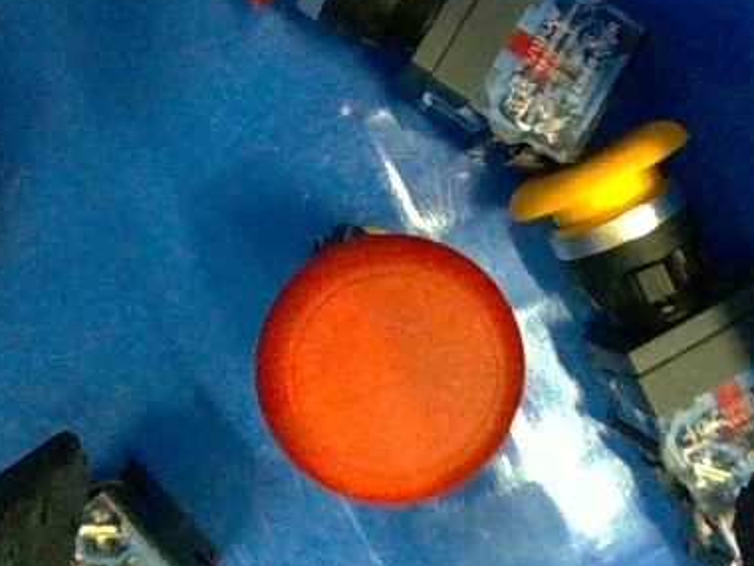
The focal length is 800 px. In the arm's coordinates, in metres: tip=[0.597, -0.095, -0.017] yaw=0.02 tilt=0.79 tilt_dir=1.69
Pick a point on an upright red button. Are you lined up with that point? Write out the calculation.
Upright red button: pixel (389, 364)
Going straight down, the gripper lands at: (406, 470)
Offset right in the picture ~ -0.003 m
Offset up in the picture ~ 0.013 m
Picture right, in the arm's axes = (cos(yaw), sin(yaw)) = (cos(0.02), sin(0.02)) = (1.000, 0.020)
Picture up, in the arm's axes = (-sin(yaw), cos(yaw)) = (-0.020, 1.000)
Move = offset right * picture right + offset up * picture up = -0.003 * (1.000, 0.020) + 0.013 * (-0.020, 1.000) = (-0.003, 0.013) m
New position = tip + move = (0.597, -0.095) + (-0.003, 0.013) = (0.594, -0.082) m
Distance to move = sqrt((-0.003)**2 + 0.013**2) = 0.013 m
Lined up (within 0.02 m)? 0.013 < 0.02, so yes
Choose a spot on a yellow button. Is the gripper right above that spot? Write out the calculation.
Yellow button: pixel (608, 187)
Going straight down, the gripper lands at: (406, 470)
Offset right in the picture ~ 0.038 m
Offset up in the picture ~ 0.053 m
Picture right, in the arm's axes = (cos(yaw), sin(yaw)) = (cos(0.02), sin(0.02)) = (1.000, 0.020)
Picture up, in the arm's axes = (-sin(yaw), cos(yaw)) = (-0.020, 1.000)
Move = offset right * picture right + offset up * picture up = 0.038 * (1.000, 0.020) + 0.053 * (-0.020, 1.000) = (0.037, 0.054) m
New position = tip + move = (0.597, -0.095) + (0.037, 0.054) = (0.634, -0.041) m
Distance to move = sqrt(0.037**2 + 0.054**2) = 0.065 m
Lined up (within 0.02 m)? 0.065 >= 0.02, so no
